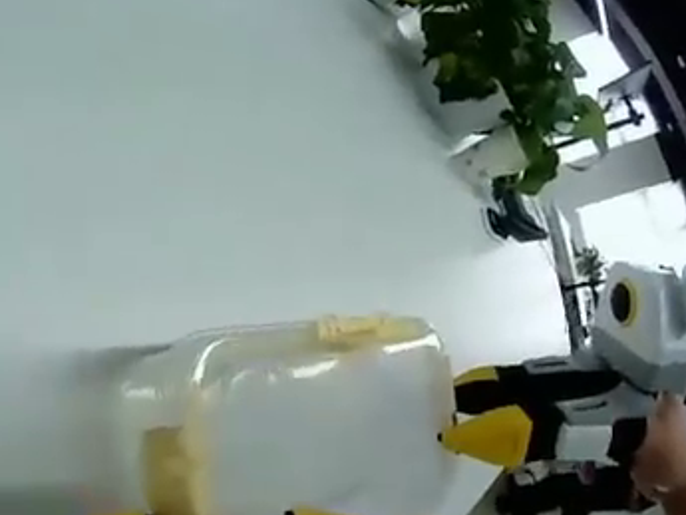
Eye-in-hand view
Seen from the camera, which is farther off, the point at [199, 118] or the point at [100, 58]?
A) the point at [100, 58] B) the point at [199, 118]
B)
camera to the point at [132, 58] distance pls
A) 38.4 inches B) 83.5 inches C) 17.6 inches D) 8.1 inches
D)
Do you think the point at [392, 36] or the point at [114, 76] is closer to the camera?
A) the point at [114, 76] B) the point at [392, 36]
A)
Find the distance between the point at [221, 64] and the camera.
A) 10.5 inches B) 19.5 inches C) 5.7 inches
A)
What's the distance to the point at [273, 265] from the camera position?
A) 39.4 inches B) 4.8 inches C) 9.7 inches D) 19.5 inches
C)
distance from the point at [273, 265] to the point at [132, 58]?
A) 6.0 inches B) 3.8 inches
A)
